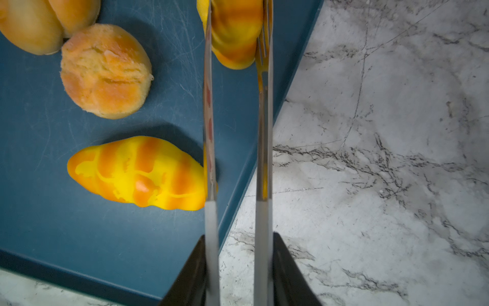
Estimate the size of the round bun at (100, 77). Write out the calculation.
True span ≈ 6.6 cm
Edge pixels: (74, 101), (139, 42)
Span in pixels = √((139 - 74)² + (101 - 42)²) = 88 px
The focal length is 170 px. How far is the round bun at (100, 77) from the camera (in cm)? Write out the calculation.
Depth = focal length · true span / span in pixels = 170 · 6.6 / 88 = 12.8 cm
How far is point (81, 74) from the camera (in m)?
0.125
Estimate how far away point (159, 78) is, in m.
0.163
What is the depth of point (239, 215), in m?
0.198
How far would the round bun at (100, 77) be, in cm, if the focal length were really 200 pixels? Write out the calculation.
Depth = focal length · true span / span in pixels = 200 · 6.6 / 88 = 15.0 cm
